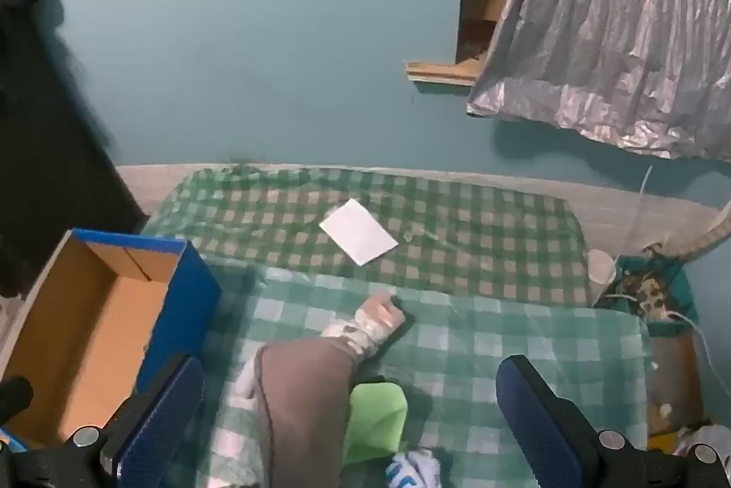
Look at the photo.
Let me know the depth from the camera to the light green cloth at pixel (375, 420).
33.7 cm
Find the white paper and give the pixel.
(359, 231)
